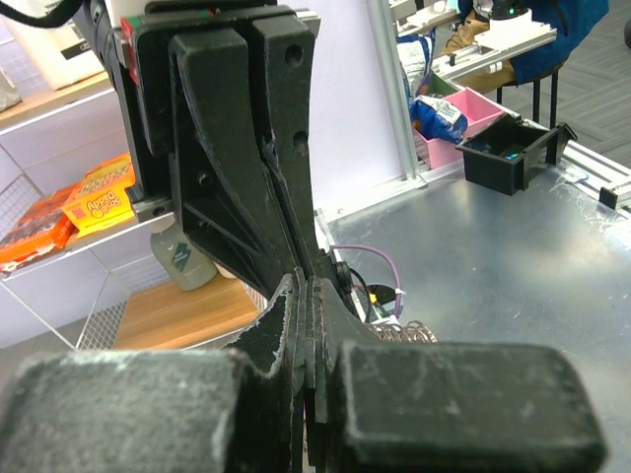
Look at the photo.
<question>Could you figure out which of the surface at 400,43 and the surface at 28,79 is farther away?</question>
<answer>surface at 400,43</answer>
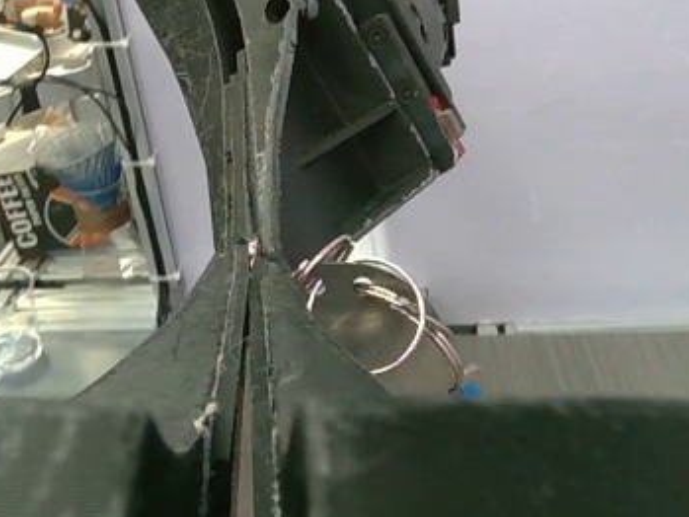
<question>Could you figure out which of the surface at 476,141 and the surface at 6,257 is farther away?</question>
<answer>surface at 6,257</answer>
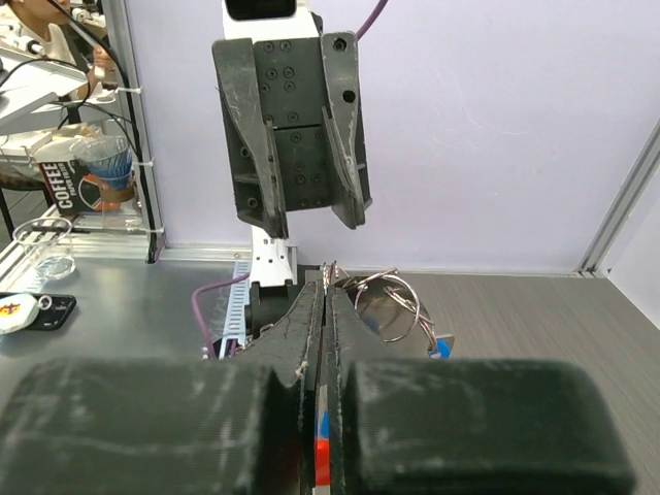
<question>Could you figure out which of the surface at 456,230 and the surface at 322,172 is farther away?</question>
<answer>surface at 456,230</answer>
